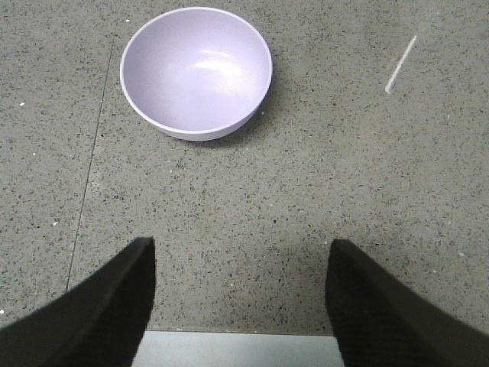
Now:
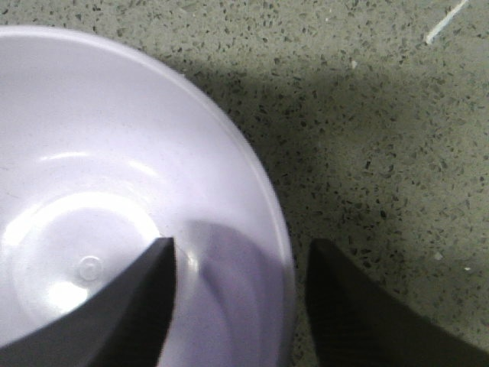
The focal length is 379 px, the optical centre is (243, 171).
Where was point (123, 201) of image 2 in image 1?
[214, 75]
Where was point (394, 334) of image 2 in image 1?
on the gripper
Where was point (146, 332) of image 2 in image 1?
on the gripper
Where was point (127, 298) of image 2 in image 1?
on the gripper
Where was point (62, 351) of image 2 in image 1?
on the gripper
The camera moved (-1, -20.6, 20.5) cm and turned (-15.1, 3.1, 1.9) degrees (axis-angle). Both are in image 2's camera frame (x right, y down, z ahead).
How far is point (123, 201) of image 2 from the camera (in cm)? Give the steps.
Same point in image 1: (214, 75)
Lens distortion: small
Without the rotation = (214, 75) rotated by (15.1, -3.1, -1.9) degrees = (183, -41)
Parallax in y = -41 - 201 = -242 px
Pixels from centre = -41 - 171 = -212 px
Depth = (focal length * move down - pixels from centre * move ahead) / parallax = (379 * (-20.6) - (-212) * 20.5) / (-242) = (-7807.4 - (-4346)) / (-242) = -3461.4 / (-242) = 14.3 cm
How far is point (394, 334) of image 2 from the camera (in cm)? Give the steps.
Same point in image 1: it moves with the camera, so can't triangulate
Depth ~ 6.9 cm
